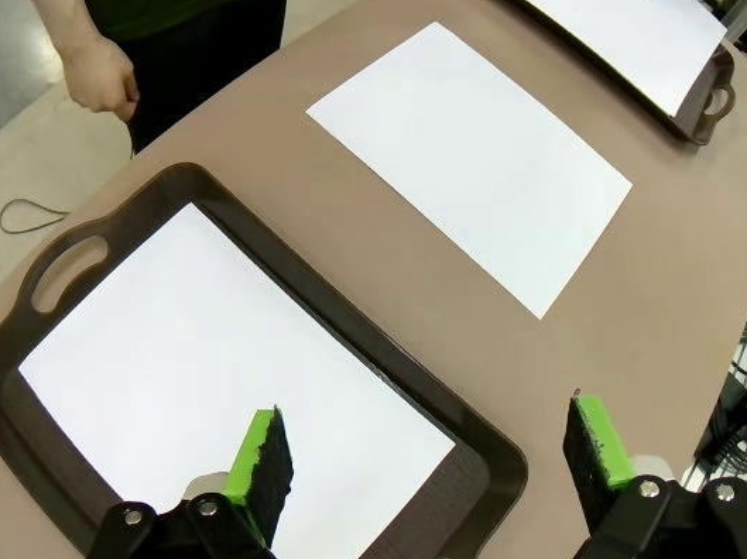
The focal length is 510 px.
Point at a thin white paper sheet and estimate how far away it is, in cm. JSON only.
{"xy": [490, 165], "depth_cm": 50.0}
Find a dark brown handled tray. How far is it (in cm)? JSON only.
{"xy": [694, 123], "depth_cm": 60.3}
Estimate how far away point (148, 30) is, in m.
0.505
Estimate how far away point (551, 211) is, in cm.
49.7
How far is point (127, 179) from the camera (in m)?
0.410
